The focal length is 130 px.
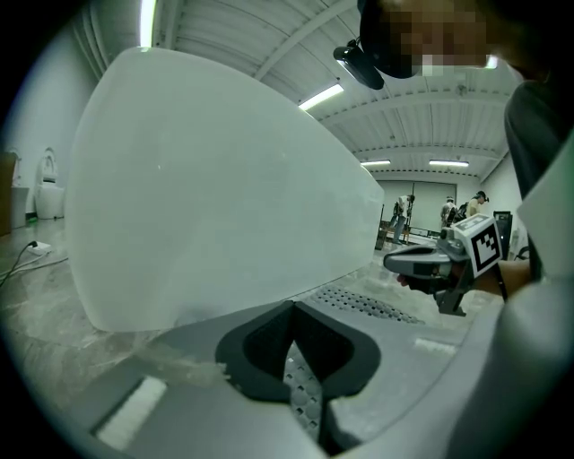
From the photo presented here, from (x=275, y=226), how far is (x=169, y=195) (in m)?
0.215

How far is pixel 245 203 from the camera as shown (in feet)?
0.832

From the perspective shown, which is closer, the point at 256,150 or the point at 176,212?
the point at 176,212

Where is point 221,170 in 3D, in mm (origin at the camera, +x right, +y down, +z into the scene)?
(-119, -108, 213)

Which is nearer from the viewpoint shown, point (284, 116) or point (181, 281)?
point (181, 281)

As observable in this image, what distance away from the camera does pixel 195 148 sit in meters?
0.176

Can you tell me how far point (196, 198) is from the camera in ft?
0.647

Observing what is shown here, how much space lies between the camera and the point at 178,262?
0.193 m

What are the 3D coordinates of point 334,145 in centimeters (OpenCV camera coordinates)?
(15.2, -29.0, 39.8)

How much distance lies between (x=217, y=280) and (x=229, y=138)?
270mm

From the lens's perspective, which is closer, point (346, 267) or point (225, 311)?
point (225, 311)

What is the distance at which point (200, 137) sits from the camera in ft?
0.578

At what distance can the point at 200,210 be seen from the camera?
0.671ft

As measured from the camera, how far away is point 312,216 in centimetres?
38.3

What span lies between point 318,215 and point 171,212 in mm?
357

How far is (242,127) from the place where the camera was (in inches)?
8.49

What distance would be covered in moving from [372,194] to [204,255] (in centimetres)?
81.2
